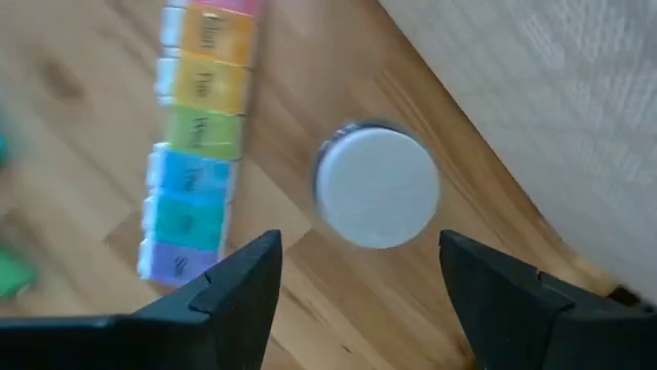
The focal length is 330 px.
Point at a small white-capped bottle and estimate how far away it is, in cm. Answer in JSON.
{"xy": [375, 187], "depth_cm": 14.0}
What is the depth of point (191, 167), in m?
0.23
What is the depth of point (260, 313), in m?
0.08
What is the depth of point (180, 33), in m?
0.22
